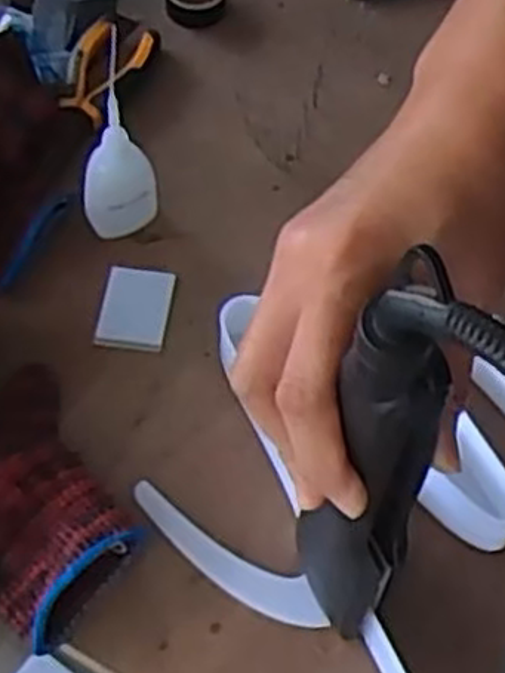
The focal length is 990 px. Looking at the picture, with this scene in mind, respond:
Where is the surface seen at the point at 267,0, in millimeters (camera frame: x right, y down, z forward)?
(11, -260, 746)

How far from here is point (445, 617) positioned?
0.517 meters

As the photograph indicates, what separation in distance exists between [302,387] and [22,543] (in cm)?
23.9

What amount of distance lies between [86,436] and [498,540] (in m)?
0.224

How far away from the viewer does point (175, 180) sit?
641 mm

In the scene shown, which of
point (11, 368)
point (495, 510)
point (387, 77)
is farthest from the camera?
point (387, 77)

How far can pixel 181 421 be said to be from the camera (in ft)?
1.849

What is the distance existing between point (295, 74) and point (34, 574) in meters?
0.384

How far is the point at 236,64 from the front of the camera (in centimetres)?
70.7

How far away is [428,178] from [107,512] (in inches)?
10.21

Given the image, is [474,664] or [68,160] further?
[68,160]

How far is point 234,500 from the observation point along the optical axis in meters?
0.538

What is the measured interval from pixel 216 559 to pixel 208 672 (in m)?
0.052

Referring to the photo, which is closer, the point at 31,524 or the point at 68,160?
the point at 31,524

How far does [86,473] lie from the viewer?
527mm

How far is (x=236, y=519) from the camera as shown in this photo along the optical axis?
532 mm

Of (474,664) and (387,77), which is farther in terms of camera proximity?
(387,77)

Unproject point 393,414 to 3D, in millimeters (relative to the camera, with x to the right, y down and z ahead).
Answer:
(43, 23, 302)

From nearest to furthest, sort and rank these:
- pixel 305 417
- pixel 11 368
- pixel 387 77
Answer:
pixel 305 417, pixel 11 368, pixel 387 77

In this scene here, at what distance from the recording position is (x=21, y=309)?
0.590m

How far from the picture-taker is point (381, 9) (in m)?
0.733

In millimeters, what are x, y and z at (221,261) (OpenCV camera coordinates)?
(-19, -48, 619)

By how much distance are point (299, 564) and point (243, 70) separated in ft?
1.172
